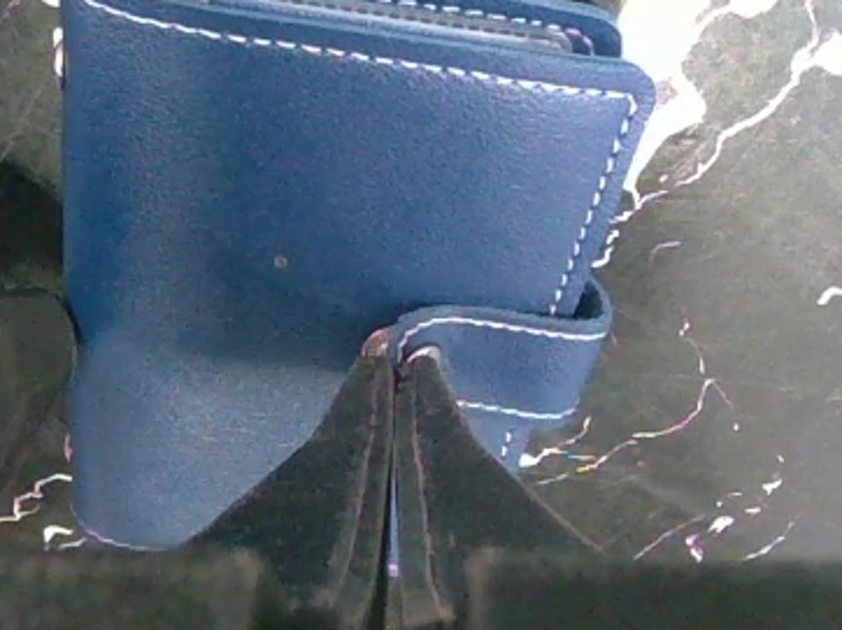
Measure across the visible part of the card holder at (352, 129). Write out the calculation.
Physical size ≈ 7.6 cm
Edge pixels: (66, 240), (605, 230)
Size in the image = √((605 − 66)² + (240 − 230)²) = 539 px
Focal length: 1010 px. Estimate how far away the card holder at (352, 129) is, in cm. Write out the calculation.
Depth = focal length × physical size / size in the image = 1010 × 7.6 / 539 = 14.2 cm
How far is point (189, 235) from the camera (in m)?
0.139
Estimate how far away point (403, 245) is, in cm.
14.0
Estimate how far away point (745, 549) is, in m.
0.206
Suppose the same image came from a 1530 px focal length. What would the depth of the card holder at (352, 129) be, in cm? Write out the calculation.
Depth = focal length × physical size / size in the image = 1530 × 7.6 / 539 = 21.6 cm
